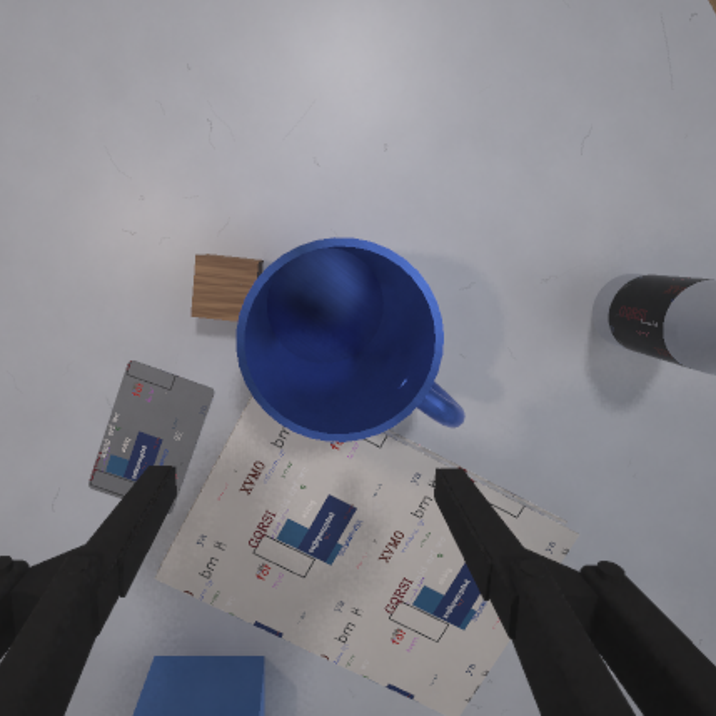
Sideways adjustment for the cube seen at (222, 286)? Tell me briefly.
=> Approximately 0.04 m left.
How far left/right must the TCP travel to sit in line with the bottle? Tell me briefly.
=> Around 0.17 m right.
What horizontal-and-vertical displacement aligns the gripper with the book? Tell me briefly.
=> 0.03 m right and 0.12 m down, roughly.
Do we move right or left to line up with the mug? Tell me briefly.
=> Looks like right.
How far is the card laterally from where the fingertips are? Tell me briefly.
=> Roughly 0.09 m left for the card.
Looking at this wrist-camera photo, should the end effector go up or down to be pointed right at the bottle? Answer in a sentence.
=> I'd say up.
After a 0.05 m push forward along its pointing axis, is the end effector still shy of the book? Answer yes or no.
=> yes
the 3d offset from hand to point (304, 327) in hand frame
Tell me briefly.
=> Looks like 0.00 m left, 0.02 m up and 0.14 m forward.
